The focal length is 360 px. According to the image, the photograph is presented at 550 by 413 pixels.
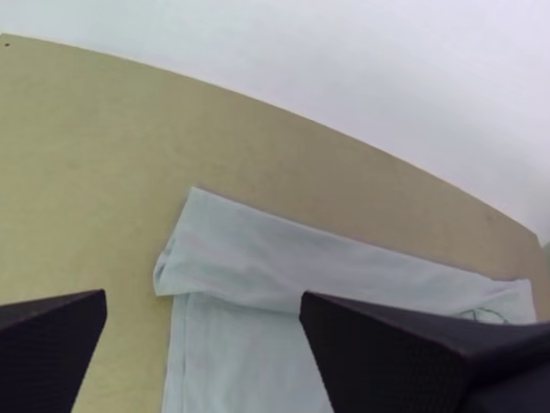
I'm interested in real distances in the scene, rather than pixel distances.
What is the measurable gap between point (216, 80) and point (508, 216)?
30.61 inches

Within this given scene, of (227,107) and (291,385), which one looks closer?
(291,385)

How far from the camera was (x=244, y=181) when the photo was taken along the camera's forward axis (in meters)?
0.39

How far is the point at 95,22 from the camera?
1.205 ft

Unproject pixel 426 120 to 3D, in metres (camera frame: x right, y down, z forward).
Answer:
(0.251, -0.136, 0.539)

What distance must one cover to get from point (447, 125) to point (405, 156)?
3.75 inches

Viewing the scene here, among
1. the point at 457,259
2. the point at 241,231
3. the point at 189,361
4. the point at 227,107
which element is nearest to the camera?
the point at 189,361

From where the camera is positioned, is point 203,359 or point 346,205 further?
point 346,205

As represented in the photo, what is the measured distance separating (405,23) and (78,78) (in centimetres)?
41.6

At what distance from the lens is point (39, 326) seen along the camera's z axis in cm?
6.0

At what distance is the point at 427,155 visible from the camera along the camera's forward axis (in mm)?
602

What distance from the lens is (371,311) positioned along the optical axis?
8.0 cm

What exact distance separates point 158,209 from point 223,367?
15.3 cm

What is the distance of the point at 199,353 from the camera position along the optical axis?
0.27 meters

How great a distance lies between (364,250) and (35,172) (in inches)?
14.21

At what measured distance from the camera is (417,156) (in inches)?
23.70

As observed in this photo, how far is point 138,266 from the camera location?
280mm

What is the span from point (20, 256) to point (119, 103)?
20.8 cm

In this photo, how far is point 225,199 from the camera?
0.36 meters

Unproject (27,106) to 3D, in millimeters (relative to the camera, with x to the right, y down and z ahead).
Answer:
(-256, -109, 305)

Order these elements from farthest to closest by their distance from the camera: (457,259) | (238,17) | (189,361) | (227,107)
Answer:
1. (457,259)
2. (227,107)
3. (238,17)
4. (189,361)

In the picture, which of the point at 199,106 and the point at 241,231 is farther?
the point at 199,106

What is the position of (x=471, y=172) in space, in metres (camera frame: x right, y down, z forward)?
(0.399, -0.066, 0.645)
